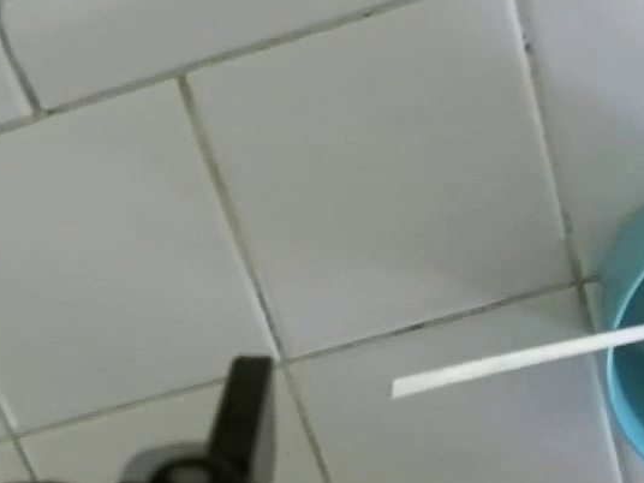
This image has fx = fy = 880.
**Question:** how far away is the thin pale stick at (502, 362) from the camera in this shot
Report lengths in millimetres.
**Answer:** Roughly 326 mm from the viewpoint.

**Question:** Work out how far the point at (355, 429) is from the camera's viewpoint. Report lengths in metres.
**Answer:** Approximately 0.338 m.

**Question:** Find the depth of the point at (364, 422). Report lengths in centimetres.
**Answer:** Maybe 33.7 cm.

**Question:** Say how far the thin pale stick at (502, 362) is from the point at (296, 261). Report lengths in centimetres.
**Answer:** Straight line: 8.6 cm.

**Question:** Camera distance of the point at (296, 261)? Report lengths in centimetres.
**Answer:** About 31.7 cm from the camera.

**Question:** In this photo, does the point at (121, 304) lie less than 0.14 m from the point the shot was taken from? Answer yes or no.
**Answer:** No.

